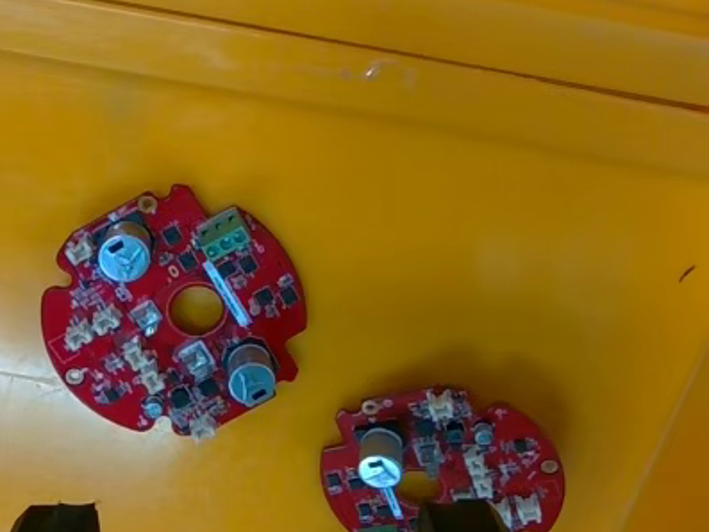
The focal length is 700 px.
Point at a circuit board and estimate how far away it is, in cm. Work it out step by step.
Position in the image: (124, 350)
Edges: (65, 381), (280, 247)
Size in the image = sqrt((280 - 65)**2 + (381 - 247)**2) = 253 px
Real size ~ 9.1 cm
Distance from the camera = focal length * real size / size in the image = 700 * 9.1 / 253 = 25.2 cm
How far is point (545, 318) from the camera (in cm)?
25.4
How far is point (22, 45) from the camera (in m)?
0.163
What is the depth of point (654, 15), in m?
0.215
